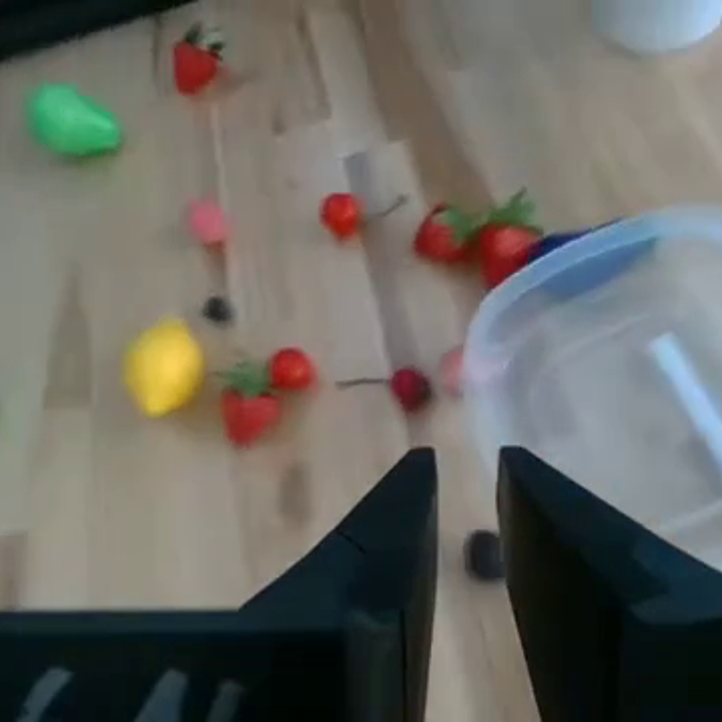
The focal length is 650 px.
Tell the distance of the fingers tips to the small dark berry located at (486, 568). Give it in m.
Around 0.208 m
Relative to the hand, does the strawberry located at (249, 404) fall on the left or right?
Left
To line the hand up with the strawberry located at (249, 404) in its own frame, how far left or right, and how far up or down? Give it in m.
Left: 0.098 m; down: 0.086 m
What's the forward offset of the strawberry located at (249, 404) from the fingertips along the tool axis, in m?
Around 0.220 m
